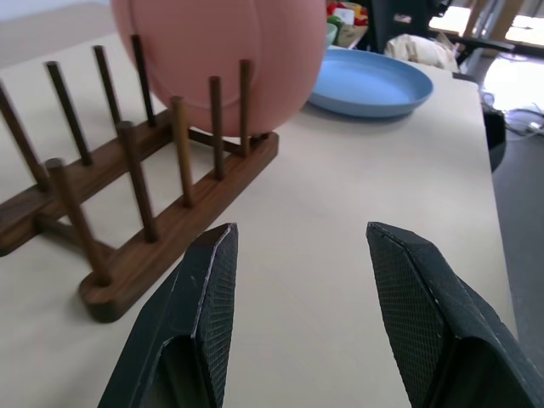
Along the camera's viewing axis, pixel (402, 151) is 34.2 cm out.
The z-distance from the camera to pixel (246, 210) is 26.0 cm.
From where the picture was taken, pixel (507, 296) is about 21.9 cm away.
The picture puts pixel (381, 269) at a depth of 9.5 cm.
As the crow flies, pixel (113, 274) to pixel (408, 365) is 16.3 cm.
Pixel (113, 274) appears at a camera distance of 18.6 cm.
